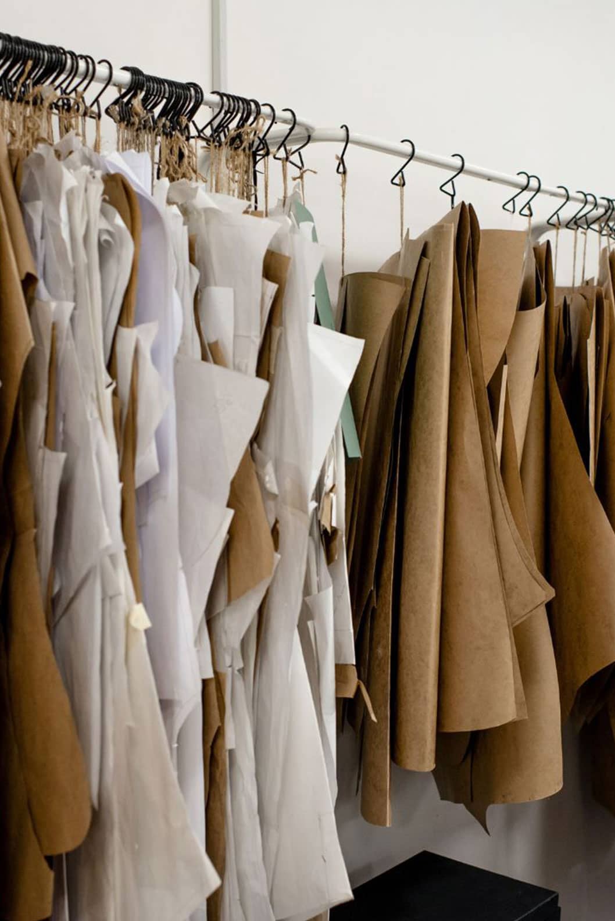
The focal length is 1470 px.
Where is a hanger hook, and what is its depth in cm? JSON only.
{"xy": [264, 135], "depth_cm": 198.7}
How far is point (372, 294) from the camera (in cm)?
206.6
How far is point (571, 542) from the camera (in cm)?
231.6
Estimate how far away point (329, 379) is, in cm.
185.8
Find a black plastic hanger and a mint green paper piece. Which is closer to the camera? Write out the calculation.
Black plastic hanger: pixel (452, 181), depth: about 255.6 cm
Mint green paper piece: pixel (329, 324), depth: about 200.7 cm
Comparison: 200.7 < 255.6
Closer: mint green paper piece
